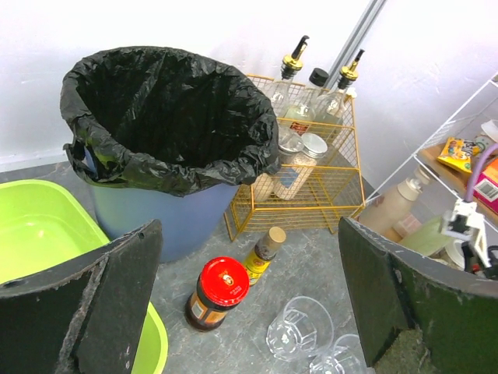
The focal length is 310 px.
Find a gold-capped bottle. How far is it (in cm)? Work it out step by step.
Location: (257, 262)
Edges: (253, 248), (271, 260)
Size in pixels = sqrt((271 - 253)^2 + (260 - 248)^2) = 22 px
Real size: about 3.4 cm
Depth = focal length * real size / size in pixels = 310 * 3.4 / 22 = 47.9 cm
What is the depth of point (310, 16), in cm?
71.5
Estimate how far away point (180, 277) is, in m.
0.520
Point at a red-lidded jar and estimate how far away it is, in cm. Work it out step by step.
Location: (222, 288)
Edges: (197, 284), (236, 305)
Size in pixels = sqrt((236 - 197)^2 + (305 - 284)^2) = 44 px
Real size: about 5.7 cm
Depth = focal length * real size / size in pixels = 310 * 5.7 / 44 = 40.2 cm
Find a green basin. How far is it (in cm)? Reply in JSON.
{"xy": [47, 229], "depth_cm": 48.6}
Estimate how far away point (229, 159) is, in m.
0.496
